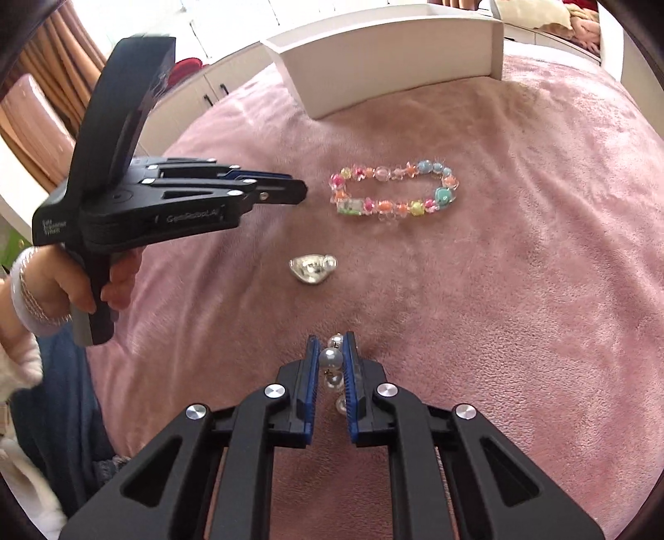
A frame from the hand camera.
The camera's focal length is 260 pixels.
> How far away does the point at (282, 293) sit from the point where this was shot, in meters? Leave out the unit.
0.157
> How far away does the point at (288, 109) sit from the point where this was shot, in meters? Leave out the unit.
0.268
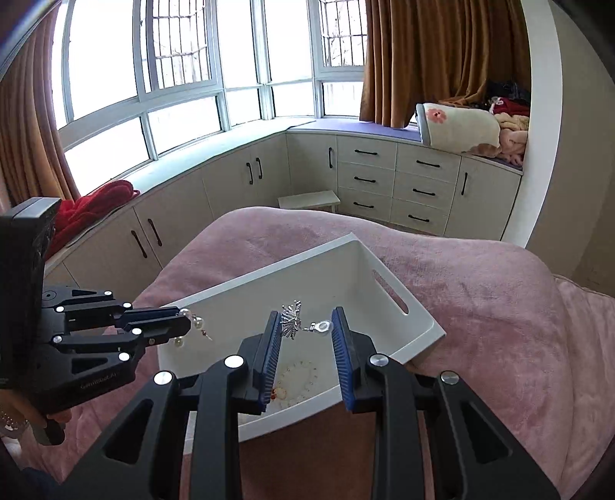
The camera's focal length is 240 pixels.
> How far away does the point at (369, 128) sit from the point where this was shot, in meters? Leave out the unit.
1.264
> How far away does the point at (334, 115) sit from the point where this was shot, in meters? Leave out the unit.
1.719
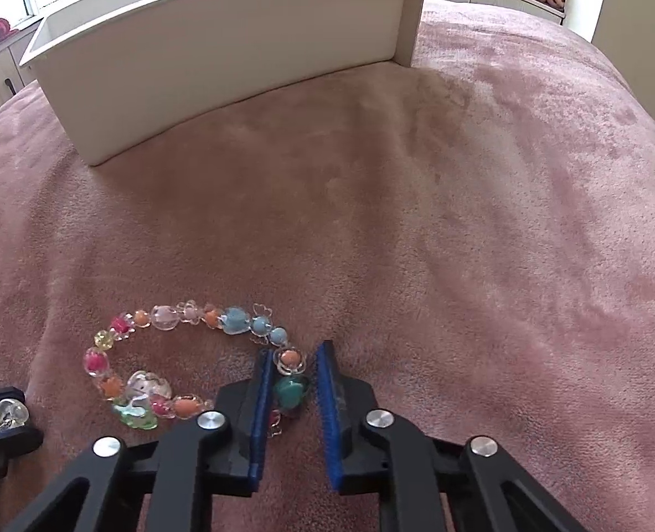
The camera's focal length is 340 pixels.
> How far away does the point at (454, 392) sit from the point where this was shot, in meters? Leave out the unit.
0.110
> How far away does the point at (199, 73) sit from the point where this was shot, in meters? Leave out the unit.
0.183
